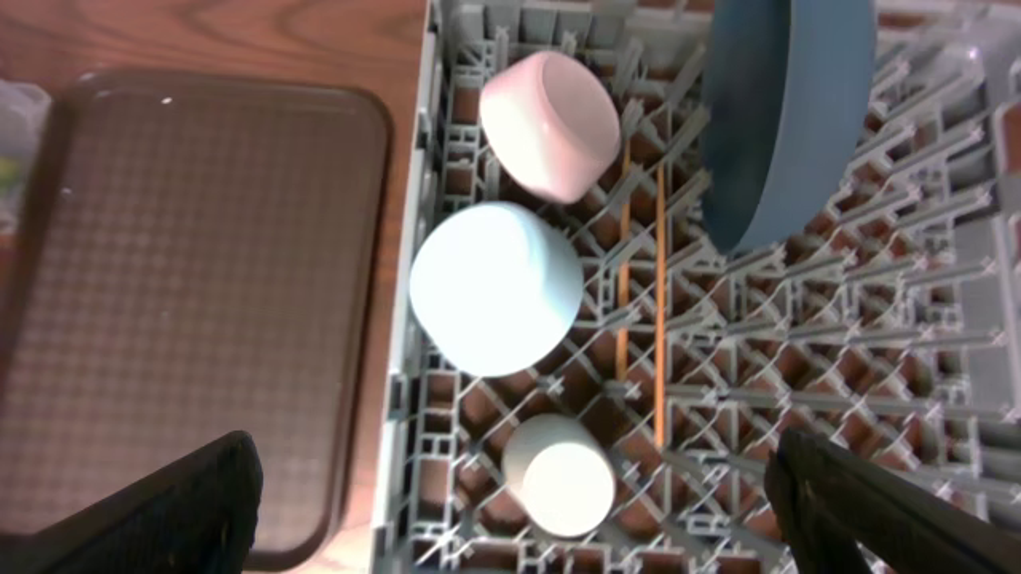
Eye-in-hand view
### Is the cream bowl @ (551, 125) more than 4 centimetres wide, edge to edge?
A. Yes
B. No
A

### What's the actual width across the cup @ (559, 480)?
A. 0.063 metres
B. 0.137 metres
A

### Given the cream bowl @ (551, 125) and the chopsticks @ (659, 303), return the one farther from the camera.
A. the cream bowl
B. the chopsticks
B

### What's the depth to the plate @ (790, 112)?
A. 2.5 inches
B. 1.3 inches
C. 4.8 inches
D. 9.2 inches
D

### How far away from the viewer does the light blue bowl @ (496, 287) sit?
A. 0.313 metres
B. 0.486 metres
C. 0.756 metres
A

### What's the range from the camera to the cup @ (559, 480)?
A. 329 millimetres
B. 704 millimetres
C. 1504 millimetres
A

